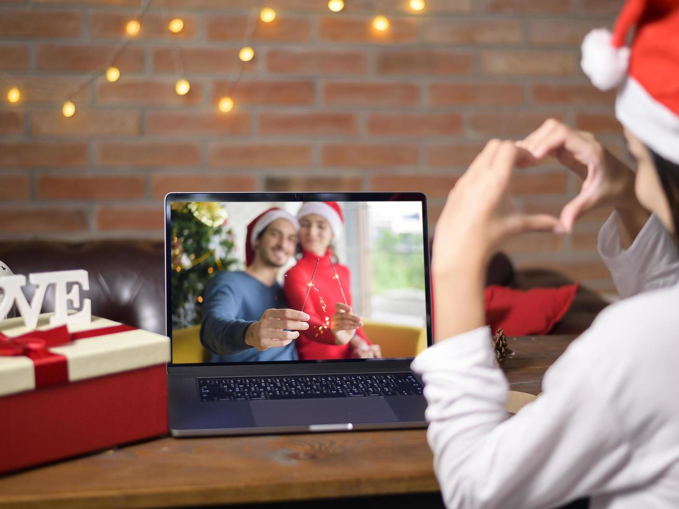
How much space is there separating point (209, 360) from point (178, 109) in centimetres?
113

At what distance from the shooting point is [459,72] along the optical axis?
6.88 ft

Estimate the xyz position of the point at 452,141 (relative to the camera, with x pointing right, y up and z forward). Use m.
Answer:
(0.35, 0.35, 2.11)

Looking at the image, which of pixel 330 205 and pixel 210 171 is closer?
pixel 330 205

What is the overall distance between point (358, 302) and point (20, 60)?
137 centimetres

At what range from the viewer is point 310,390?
97 centimetres

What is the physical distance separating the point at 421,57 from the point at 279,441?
1.55m

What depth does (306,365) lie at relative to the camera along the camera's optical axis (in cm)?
109

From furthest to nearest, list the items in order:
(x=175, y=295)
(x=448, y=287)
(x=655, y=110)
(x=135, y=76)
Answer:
(x=135, y=76) → (x=175, y=295) → (x=448, y=287) → (x=655, y=110)

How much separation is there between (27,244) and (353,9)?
3.77 ft

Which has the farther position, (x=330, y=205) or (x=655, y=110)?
(x=330, y=205)

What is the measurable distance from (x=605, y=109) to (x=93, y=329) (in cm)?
185

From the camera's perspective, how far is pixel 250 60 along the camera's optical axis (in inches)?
78.7

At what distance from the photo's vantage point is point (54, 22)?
1922mm

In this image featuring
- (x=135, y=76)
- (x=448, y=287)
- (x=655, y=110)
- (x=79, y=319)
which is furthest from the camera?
(x=135, y=76)

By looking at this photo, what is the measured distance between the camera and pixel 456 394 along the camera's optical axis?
0.63 m

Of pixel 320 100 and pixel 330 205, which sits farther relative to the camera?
pixel 320 100

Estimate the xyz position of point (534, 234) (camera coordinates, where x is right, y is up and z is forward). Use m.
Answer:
(0.62, 0.06, 2.17)

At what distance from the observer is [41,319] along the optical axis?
2.92 ft

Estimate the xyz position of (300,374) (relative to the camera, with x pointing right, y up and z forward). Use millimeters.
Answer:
(-62, -190, 1075)

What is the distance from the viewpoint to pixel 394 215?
3.96 ft

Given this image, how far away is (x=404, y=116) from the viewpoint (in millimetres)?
2082

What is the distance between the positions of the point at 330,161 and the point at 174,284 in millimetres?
1029
